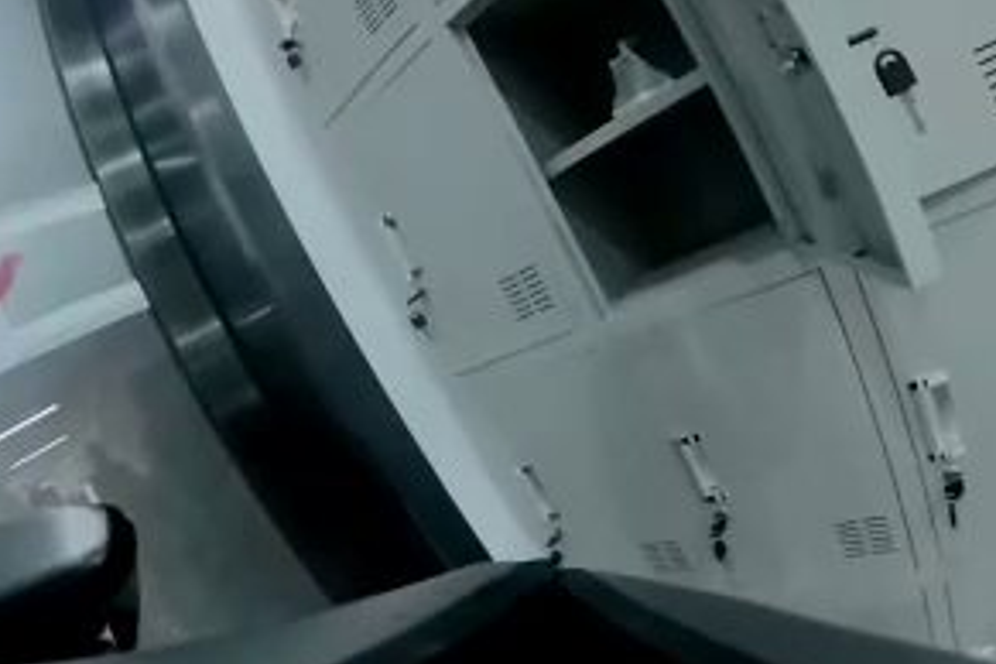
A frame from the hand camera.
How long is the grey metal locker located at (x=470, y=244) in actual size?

17.2 in.

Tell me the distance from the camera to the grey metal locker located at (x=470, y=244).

28.0 in.

